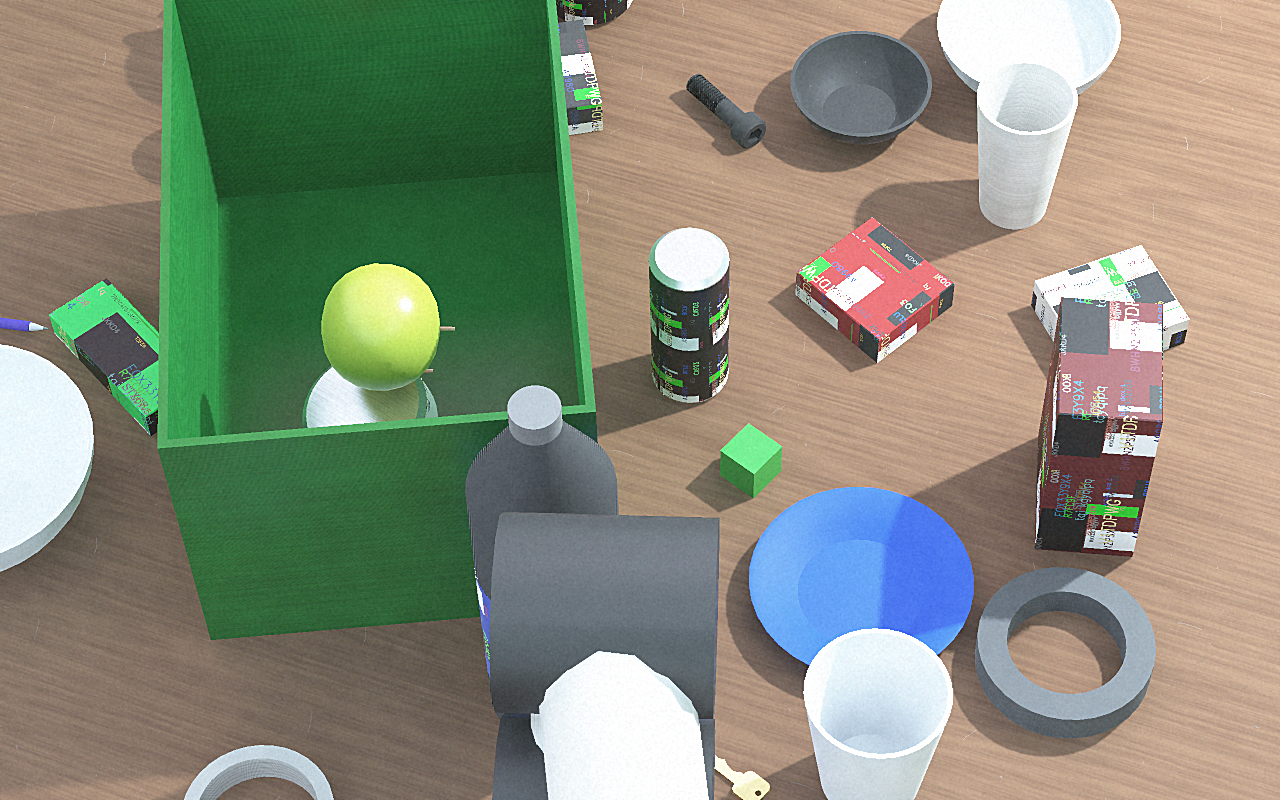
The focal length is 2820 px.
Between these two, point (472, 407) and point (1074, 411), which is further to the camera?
point (472, 407)

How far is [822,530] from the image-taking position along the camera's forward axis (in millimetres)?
1875

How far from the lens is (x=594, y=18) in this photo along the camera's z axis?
7.040 ft

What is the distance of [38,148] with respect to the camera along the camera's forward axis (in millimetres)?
2098

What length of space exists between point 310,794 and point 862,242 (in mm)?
556

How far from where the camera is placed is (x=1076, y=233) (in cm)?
203.1

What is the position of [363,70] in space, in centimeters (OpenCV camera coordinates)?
(-19.3, -22.9, 196.6)

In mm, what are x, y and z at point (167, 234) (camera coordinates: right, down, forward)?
(-295, -103, 1763)

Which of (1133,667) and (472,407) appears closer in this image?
(1133,667)

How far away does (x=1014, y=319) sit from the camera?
1.99 m

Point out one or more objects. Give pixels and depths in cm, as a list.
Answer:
- bolt [728, 112]: 207.9 cm
- cube [750, 460]: 188.5 cm

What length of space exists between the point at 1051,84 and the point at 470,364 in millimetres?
452

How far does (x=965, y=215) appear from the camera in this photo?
2042 millimetres

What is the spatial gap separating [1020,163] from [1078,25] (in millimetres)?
208

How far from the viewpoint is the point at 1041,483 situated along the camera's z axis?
185.5cm

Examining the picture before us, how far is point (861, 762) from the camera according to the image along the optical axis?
65.97 inches

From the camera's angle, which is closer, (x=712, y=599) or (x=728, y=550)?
(x=712, y=599)

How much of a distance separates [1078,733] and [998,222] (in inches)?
16.50
